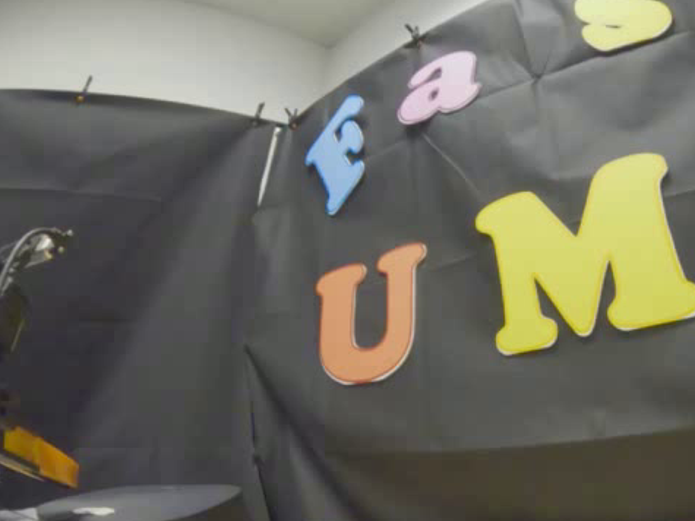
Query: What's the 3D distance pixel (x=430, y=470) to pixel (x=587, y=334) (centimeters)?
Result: 39.8
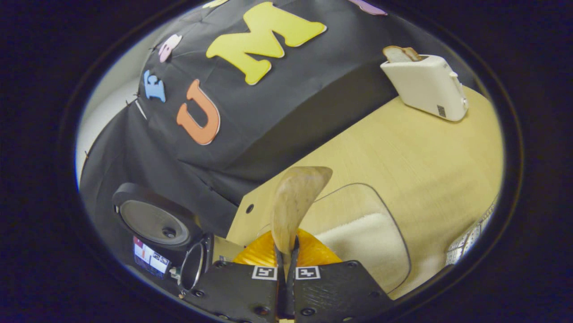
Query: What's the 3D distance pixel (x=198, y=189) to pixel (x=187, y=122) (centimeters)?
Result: 49.8
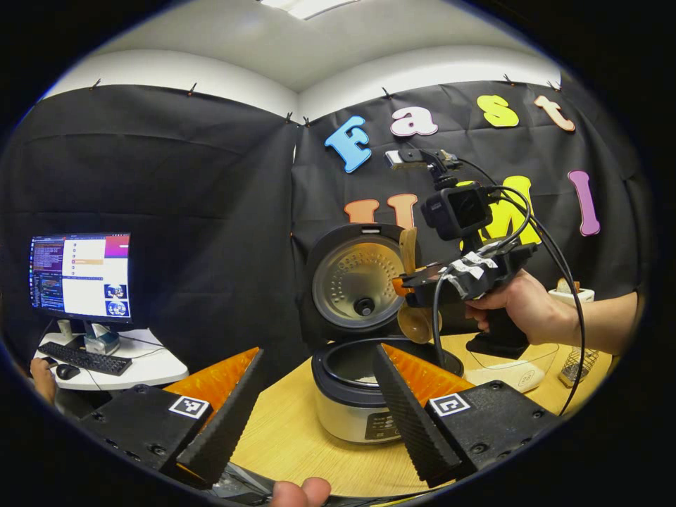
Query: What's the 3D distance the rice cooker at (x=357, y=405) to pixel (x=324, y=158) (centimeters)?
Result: 112.3
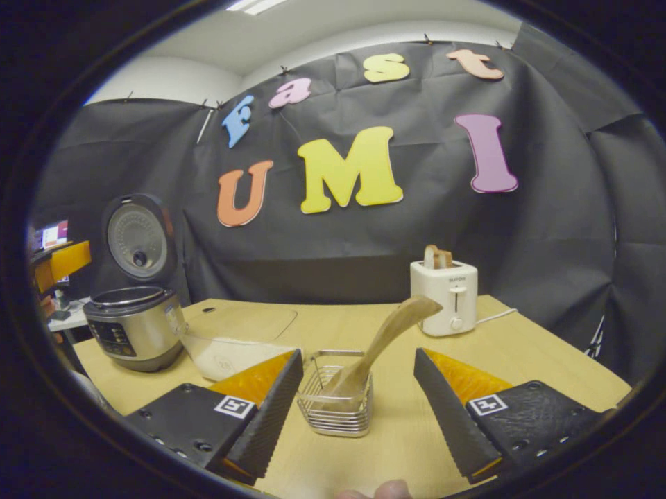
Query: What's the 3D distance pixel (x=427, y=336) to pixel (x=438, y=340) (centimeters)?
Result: 3.2
